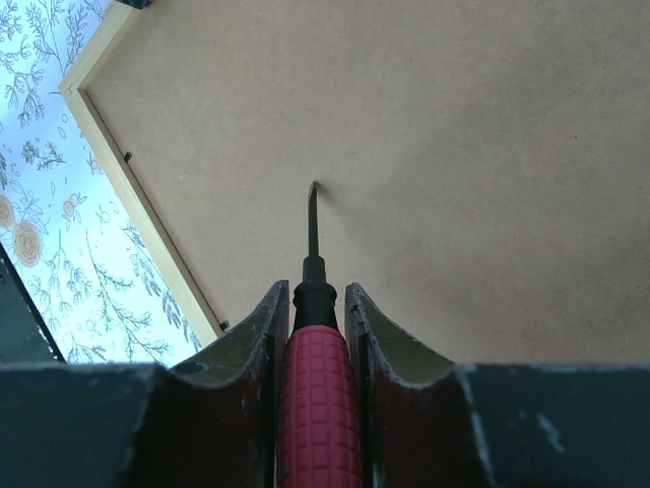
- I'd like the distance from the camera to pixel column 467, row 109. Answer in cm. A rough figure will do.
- 18 cm
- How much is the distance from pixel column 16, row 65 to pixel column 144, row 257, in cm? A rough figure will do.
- 20 cm
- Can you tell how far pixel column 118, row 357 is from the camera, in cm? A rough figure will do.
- 30 cm
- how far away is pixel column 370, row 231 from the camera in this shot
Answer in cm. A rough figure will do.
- 21 cm
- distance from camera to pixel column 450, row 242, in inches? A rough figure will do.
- 8 in
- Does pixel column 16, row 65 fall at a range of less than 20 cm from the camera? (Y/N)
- N
